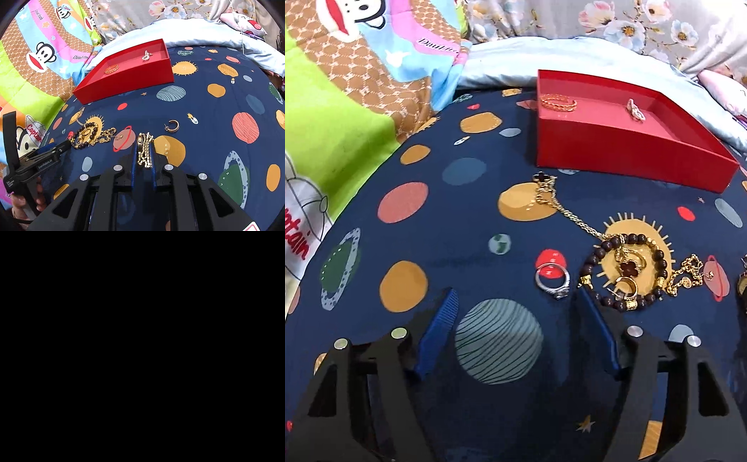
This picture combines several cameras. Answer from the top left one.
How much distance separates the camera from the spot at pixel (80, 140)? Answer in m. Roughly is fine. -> It's about 0.19 metres away.
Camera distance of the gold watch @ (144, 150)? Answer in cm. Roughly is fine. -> Somewhere near 12 centimetres.
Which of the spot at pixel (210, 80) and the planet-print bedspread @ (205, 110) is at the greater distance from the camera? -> That's the spot at pixel (210, 80).
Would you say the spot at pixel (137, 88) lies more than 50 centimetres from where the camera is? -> No
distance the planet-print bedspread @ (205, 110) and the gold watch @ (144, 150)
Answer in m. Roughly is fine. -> Around 0.10 metres, point to point.
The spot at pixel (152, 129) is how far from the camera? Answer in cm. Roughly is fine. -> 15 centimetres or so.
